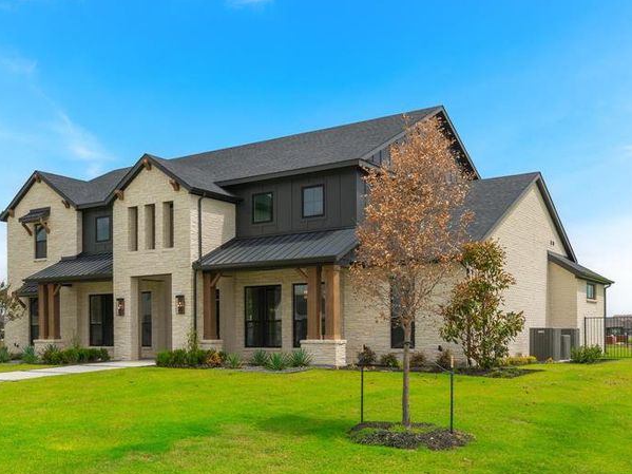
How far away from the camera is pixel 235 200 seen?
26083 mm

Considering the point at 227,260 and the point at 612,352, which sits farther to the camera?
the point at 612,352

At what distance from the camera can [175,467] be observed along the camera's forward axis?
7917mm

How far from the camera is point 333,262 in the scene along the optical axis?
2081cm

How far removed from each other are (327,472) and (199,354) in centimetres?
1535

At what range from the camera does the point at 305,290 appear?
77.4 feet

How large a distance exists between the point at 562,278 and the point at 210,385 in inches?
707

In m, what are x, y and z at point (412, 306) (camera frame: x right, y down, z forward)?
(1.63, 1.18, 10.59)

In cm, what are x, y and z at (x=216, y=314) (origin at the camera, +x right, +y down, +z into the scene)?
(-394, 306, 2459)

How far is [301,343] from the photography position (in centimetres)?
2180

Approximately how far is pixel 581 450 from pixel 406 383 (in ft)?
9.25

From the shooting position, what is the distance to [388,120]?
90.1 feet

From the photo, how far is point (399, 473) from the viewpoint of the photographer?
783 centimetres

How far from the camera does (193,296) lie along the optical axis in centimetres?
2424

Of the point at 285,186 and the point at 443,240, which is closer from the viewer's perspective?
the point at 443,240

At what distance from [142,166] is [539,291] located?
17.6 metres

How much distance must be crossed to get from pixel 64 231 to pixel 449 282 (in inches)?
780

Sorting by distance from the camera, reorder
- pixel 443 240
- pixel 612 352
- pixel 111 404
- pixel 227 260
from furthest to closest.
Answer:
pixel 612 352, pixel 227 260, pixel 111 404, pixel 443 240

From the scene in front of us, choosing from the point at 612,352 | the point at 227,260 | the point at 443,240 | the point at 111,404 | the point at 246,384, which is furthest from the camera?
the point at 612,352

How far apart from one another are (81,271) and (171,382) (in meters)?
12.5

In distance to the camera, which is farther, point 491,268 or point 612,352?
point 612,352

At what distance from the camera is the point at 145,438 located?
9694 millimetres

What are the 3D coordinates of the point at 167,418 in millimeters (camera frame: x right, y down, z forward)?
(-2788, 3398, 11490)
